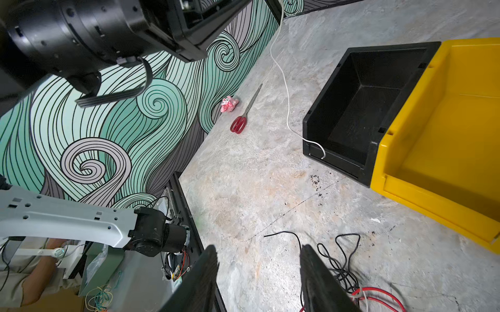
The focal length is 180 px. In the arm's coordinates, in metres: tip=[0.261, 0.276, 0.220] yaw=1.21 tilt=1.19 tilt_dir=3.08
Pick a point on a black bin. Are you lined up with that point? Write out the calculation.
Black bin: at (367, 90)
Going straight down, the gripper lands at: (352, 273)
Error right in the picture ≈ 0.111 m
Error up in the picture ≈ 0.266 m
Picture right, in the arm's axes = (cos(yaw), sin(yaw)) = (cos(1.21), sin(1.21)) = (0.353, 0.936)
Picture up, in the arm's axes = (-sin(yaw), cos(yaw)) = (-0.936, 0.353)
Move = error right × picture right + error up × picture up = 0.111 × (0.353, 0.936) + 0.266 × (-0.936, 0.353) = (-0.210, 0.198) m
Target = tip + move = (0.261, 0.276) + (-0.210, 0.198) = (0.051, 0.474) m
Length of the move = √((-0.210)² + 0.198²) = 0.289 m
Lined up (within 0.02 m)? 0.289 ≥ 0.02, so no
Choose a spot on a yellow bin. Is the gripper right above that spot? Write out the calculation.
Yellow bin: at (436, 170)
Going straight down, the gripper lands at: (352, 273)
Error right in the picture ≈ 0.132 m
Error up in the picture ≈ 0.097 m
Picture right, in the arm's axes = (cos(yaw), sin(yaw)) = (cos(1.21), sin(1.21)) = (0.353, 0.936)
Picture up, in the arm's axes = (-sin(yaw), cos(yaw)) = (-0.936, 0.353)
Move = error right × picture right + error up × picture up = 0.132 × (0.353, 0.936) + 0.097 × (-0.936, 0.353) = (-0.044, 0.158) m
Target = tip + move = (0.261, 0.276) + (-0.044, 0.158) = (0.217, 0.434) m
Length of the move = √((-0.044)² + 0.158²) = 0.164 m
Lined up (within 0.02 m)? 0.164 ≥ 0.02, so no
